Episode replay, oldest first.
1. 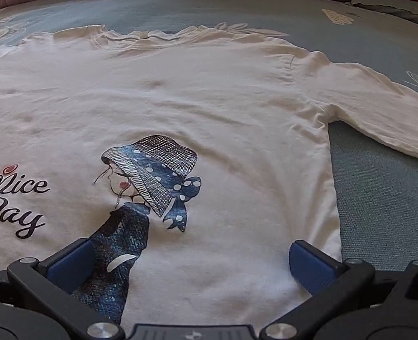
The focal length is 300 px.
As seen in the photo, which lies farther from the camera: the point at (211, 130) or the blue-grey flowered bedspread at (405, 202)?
point at (211, 130)
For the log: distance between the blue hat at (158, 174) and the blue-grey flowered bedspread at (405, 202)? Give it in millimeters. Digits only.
169
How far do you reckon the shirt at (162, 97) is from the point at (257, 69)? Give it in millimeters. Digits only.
112
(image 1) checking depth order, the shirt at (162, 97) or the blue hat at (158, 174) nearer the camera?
blue hat
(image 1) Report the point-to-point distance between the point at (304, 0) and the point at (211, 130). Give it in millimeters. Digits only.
695
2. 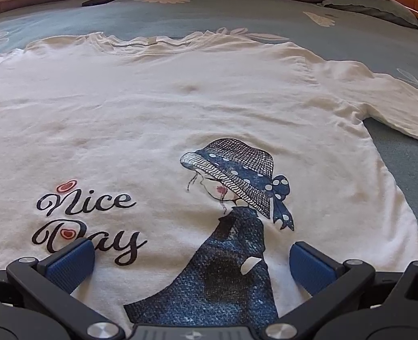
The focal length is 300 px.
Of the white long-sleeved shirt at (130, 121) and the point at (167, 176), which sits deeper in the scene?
white long-sleeved shirt at (130, 121)
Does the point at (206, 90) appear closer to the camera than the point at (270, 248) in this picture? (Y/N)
N
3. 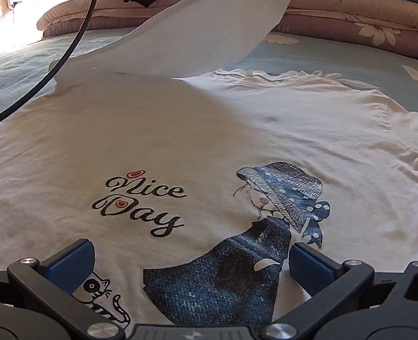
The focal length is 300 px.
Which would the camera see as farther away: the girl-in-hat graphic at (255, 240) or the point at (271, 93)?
point at (271, 93)
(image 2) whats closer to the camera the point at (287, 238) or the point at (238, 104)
point at (287, 238)
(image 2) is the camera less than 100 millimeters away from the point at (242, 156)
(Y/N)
N
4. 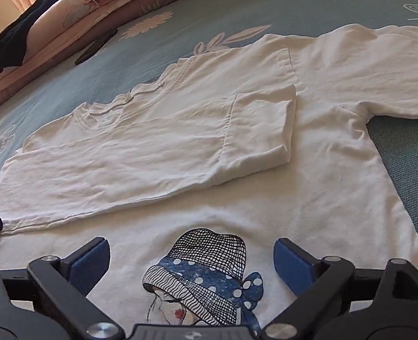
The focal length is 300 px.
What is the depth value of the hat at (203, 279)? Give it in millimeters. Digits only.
162
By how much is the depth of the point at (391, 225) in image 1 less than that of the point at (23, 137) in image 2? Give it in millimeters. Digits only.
55
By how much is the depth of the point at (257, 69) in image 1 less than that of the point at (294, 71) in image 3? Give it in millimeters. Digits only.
173
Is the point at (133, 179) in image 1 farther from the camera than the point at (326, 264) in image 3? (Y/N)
Y
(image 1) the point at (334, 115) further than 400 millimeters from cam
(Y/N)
N
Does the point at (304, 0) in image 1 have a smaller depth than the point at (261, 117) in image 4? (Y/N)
N
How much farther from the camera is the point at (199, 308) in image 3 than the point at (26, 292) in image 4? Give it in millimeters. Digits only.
58
